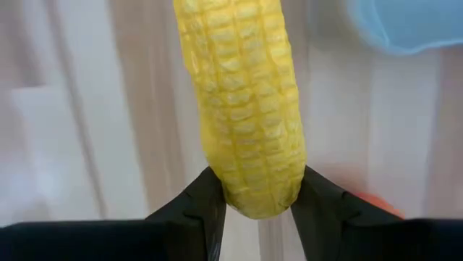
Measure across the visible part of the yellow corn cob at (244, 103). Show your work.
Physical size ≈ 3.3 cm
Opposite edges: (199, 112), (297, 94)
Size in pixels = √((297 - 199)² + (112 - 94)²) = 100 px
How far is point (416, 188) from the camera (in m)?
0.18
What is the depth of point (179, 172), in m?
0.19
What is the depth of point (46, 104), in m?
0.18
